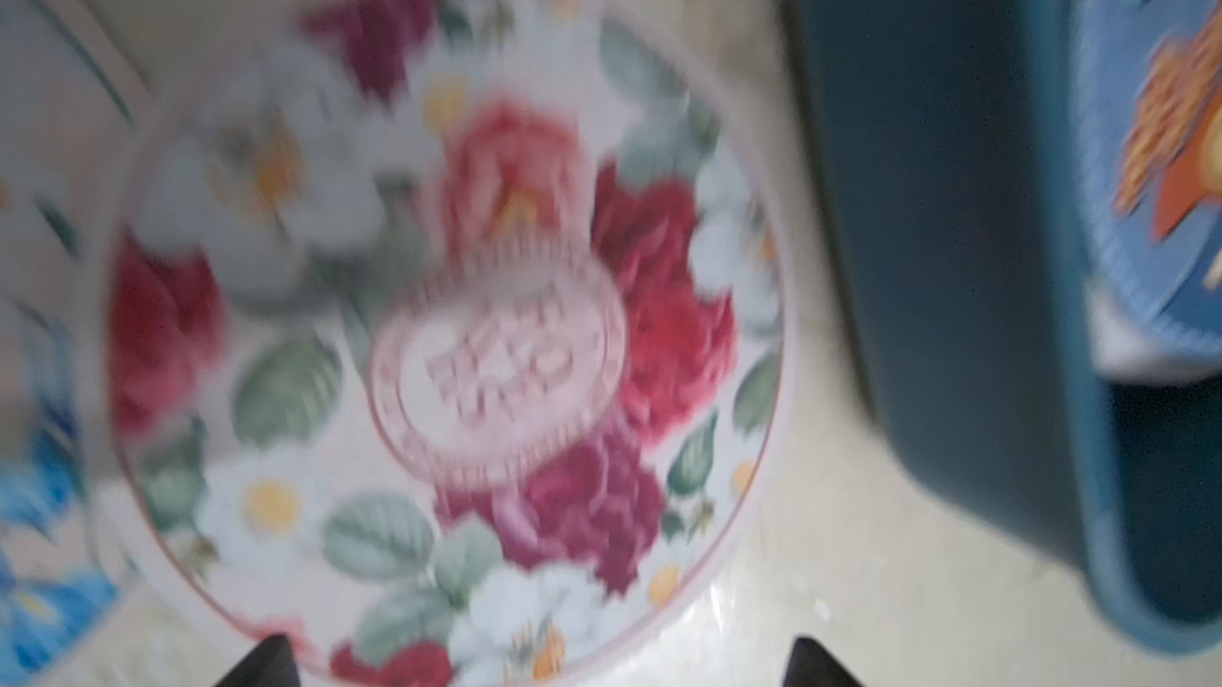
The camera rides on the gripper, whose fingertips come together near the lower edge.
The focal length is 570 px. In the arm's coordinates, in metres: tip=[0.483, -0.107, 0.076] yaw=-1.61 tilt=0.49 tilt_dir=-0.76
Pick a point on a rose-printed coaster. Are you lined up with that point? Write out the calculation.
Rose-printed coaster: at (439, 300)
Where the gripper would land: (500, 541)
Offset right in the picture ~ -0.014 m
Offset up in the picture ~ 0.057 m
Picture right, in the arm's axes = (cos(yaw), sin(yaw)) = (cos(-1.61), sin(-1.61)) = (-0.039, -0.999)
Picture up, in the arm's axes = (-sin(yaw), cos(yaw)) = (0.999, -0.039)
Move = offset right * picture right + offset up * picture up = -0.014 * (-0.039, -0.999) + 0.057 * (0.999, -0.039) = (0.057, 0.012) m
Goal = tip + move = (0.483, -0.107) + (0.057, 0.012) = (0.540, -0.095) m
Distance to move = sqrt(0.057**2 + 0.012**2) = 0.058 m
Lined up (within 0.02 m)? 0.058 >= 0.02, so no
